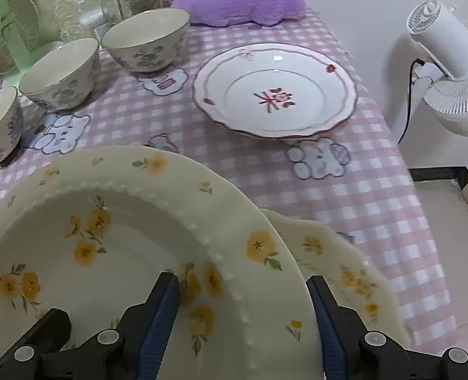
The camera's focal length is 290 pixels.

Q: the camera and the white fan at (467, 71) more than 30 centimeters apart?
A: Yes.
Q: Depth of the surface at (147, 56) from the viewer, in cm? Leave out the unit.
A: 32.9
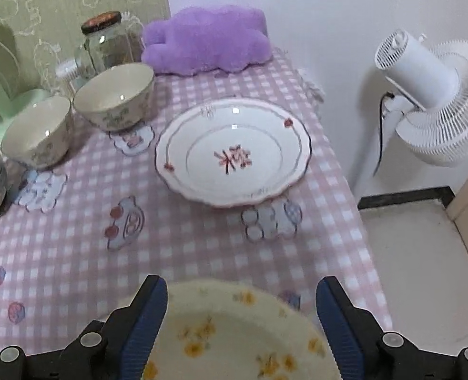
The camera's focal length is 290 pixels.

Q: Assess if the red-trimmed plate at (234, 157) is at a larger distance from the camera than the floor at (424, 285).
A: No.
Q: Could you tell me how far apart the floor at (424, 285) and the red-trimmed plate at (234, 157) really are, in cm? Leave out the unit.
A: 101.3
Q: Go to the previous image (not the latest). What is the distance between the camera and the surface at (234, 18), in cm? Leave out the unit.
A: 43.7
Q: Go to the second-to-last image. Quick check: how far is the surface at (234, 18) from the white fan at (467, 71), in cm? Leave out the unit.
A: 44.6
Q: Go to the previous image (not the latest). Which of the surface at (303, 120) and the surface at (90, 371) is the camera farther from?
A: surface at (303, 120)
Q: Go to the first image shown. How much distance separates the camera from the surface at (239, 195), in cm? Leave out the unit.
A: 11.8
